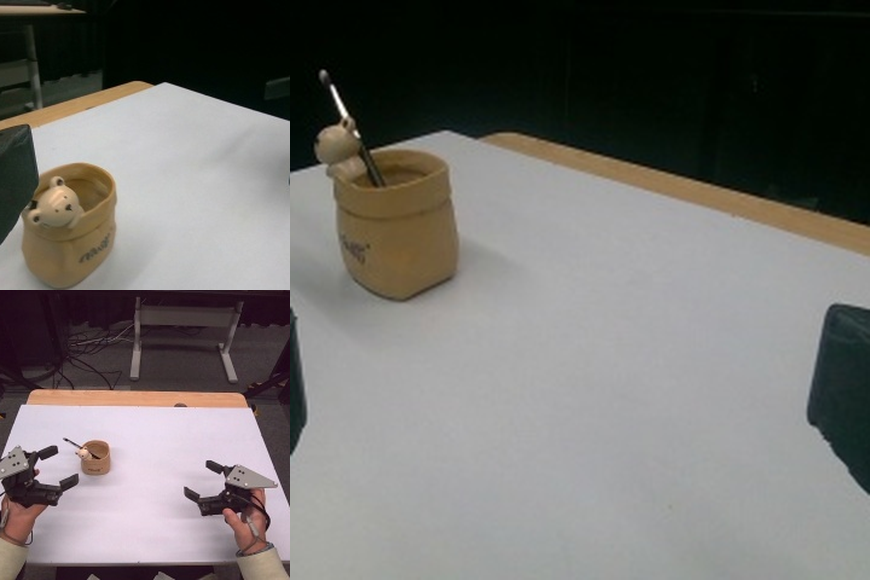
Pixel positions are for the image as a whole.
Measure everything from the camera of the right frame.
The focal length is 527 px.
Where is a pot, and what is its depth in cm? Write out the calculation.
Location: (397, 223)
Edge pixels: (340, 232), (452, 217)
Size in the image = √((452 − 340)² + (232 − 217)²) = 113 px
Physical size ≈ 7.2 cm
Depth = focal length × physical size / size in the image = 527 × 7.2 / 113 = 33.6 cm
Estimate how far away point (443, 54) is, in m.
1.116
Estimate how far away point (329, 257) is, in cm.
39.9
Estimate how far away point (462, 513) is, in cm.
20.8
